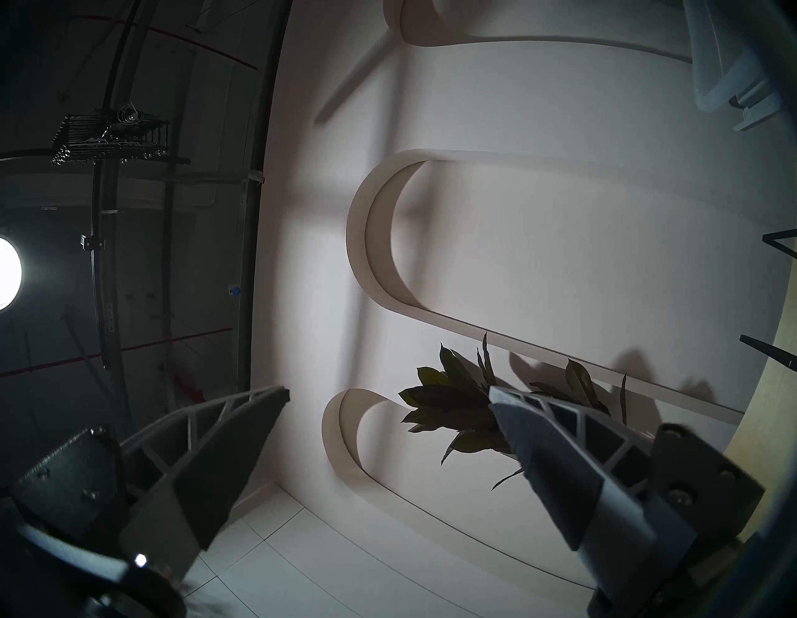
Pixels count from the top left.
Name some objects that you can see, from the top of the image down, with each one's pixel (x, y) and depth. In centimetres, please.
1. black metal pipe: [278, 17]; 171.2 cm
2. black metal pipe: [108, 279]; 266.5 cm
3. green leafy plant: [450, 397]; 114.6 cm

